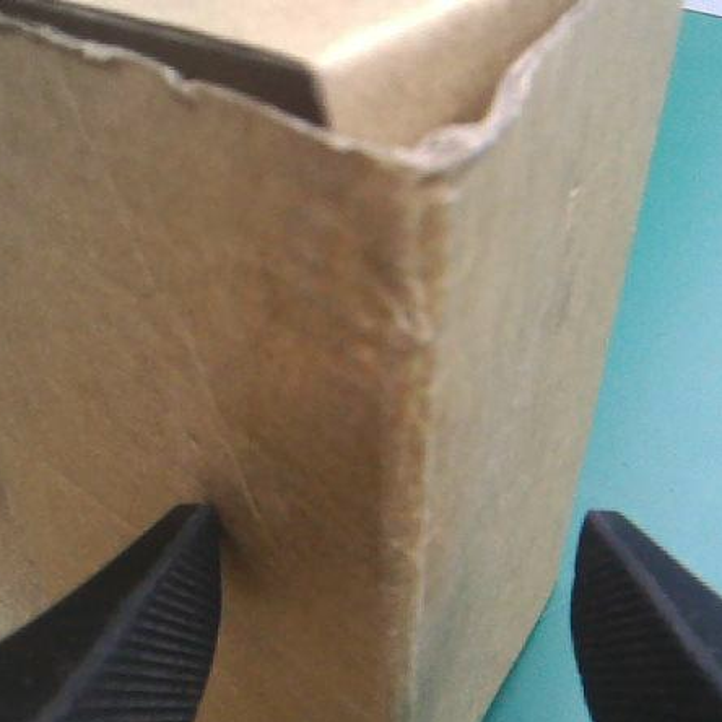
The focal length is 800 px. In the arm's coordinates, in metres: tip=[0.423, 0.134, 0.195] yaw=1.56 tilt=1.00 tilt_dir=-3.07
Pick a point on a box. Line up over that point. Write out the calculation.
Box: at (313, 308)
Spot straight below the gripper: (397, 563)
Error right in the image ≈ -0.004 m
Error up in the image ≈ 0.007 m
Image right, in the arm's axes = (cos(yaw), sin(yaw)) = (cos(1.56), sin(1.56)) = (0.011, 1.000)
Image up, in the arm's axes = (-sin(yaw), cos(yaw)) = (-1.000, 0.011)
Move = error right * image right + error up * image up = -0.004 * (0.011, 1.000) + 0.007 * (-1.000, 0.011) = (-0.007, -0.004) m
Target = tip + move = (0.423, 0.134) + (-0.007, -0.004) = (0.416, 0.130) m
Length of the move = sqrt((-0.007)^2 + (-0.004)^2) = 0.008 m
Lined up before the move (within 0.02 m)? 0.008 < 0.02, so yes
